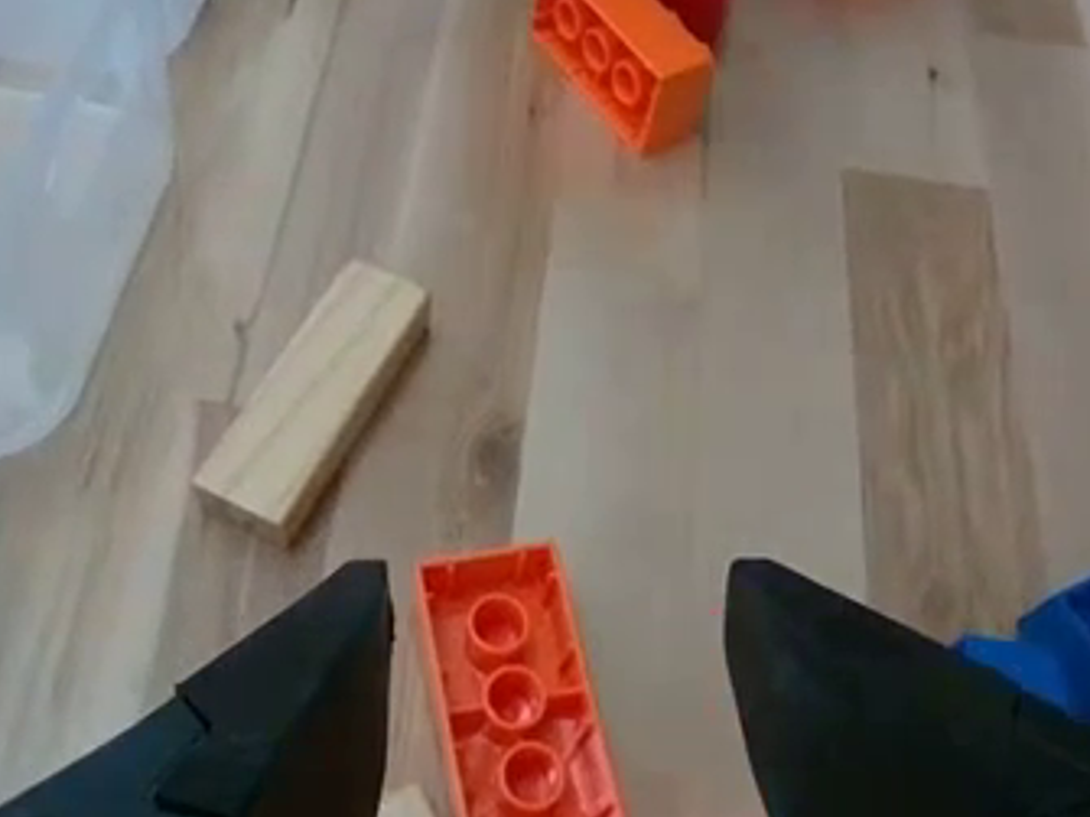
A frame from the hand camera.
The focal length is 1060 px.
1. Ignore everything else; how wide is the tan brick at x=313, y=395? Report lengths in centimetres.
~2.8 cm
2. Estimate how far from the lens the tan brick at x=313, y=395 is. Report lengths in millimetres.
~260 mm
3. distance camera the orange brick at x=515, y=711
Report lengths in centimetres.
~22.3 cm
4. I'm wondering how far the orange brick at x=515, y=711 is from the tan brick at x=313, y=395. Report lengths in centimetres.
~9.1 cm
